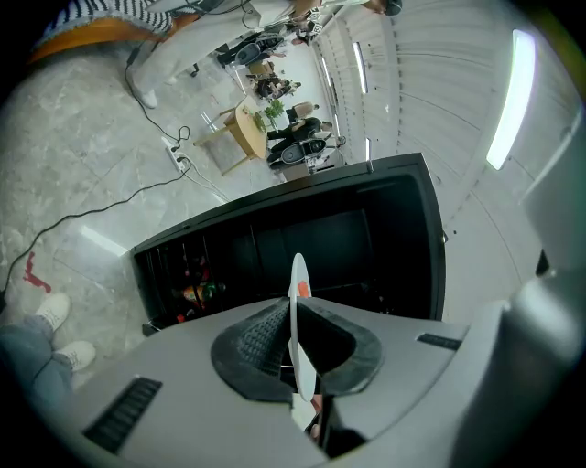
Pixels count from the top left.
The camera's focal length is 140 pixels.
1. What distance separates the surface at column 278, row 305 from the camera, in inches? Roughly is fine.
4 in
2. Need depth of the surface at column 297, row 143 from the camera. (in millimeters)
2308 mm
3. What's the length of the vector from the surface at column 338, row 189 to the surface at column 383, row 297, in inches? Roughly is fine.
10 in
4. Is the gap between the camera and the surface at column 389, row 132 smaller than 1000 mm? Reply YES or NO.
NO
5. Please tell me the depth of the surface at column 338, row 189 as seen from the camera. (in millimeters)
204 mm
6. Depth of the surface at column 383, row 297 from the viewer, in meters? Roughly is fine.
0.27 m
